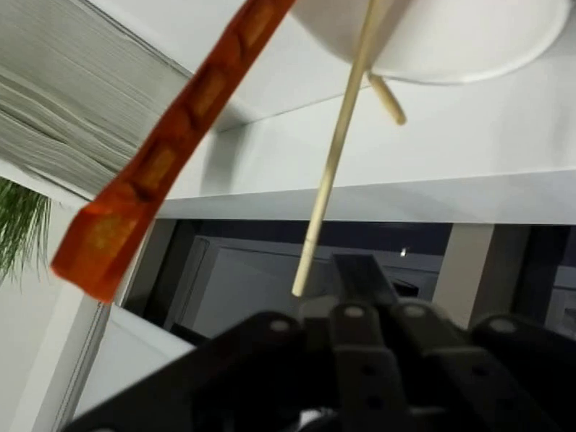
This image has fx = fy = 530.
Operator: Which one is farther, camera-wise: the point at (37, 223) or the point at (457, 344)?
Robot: point at (37, 223)
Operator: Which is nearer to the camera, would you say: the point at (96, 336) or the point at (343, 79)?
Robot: point at (343, 79)
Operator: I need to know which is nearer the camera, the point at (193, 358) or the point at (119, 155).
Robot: point at (193, 358)
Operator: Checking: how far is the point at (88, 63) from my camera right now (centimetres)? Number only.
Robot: 53.2
